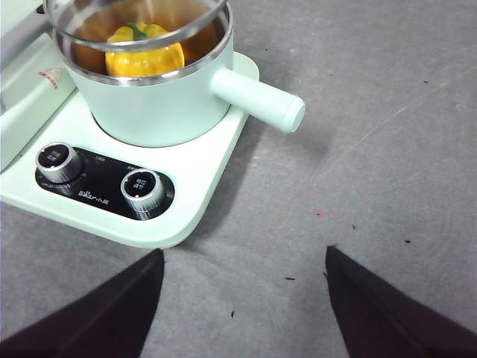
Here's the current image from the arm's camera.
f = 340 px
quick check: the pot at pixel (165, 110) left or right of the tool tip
left
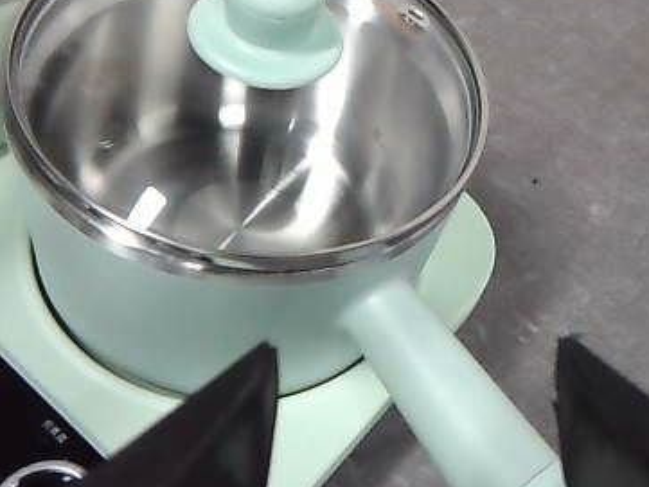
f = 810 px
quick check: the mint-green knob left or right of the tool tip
left
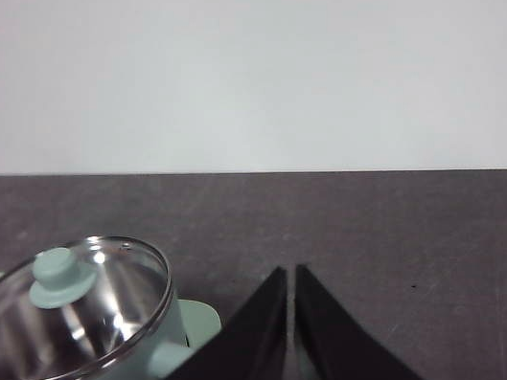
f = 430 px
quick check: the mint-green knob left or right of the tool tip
left
